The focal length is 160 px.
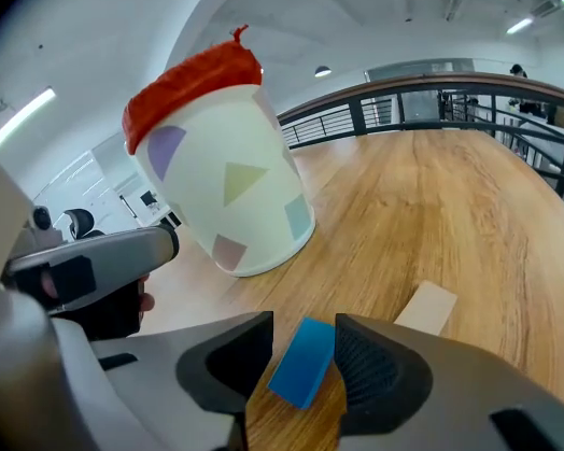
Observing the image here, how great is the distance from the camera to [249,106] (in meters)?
0.137

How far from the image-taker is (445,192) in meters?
0.172

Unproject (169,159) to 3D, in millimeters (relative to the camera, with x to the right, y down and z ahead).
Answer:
(-100, -58, 127)

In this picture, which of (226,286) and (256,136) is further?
(226,286)

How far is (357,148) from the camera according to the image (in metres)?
0.500

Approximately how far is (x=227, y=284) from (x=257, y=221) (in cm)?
10.7

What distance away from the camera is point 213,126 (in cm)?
12.4

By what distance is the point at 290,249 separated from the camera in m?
0.197

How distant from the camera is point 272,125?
165mm

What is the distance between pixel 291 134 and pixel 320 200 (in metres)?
8.136

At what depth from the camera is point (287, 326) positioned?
130mm

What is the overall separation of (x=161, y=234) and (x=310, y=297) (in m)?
0.134

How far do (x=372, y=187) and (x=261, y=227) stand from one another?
0.216m

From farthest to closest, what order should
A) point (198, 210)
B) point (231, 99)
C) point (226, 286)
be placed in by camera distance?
point (226, 286) → point (198, 210) → point (231, 99)

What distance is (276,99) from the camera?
19.881 ft

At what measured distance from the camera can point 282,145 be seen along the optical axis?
17.8 cm

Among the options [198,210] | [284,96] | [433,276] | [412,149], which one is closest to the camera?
[433,276]

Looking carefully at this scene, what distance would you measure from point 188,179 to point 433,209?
0.283 metres

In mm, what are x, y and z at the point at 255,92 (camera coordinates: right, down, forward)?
(-30, -135, 141)

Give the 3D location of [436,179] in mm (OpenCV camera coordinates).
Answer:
(264, -87, 204)

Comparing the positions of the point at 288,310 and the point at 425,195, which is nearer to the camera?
the point at 288,310

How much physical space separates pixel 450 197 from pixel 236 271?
0.320 m

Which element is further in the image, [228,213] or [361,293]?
[228,213]
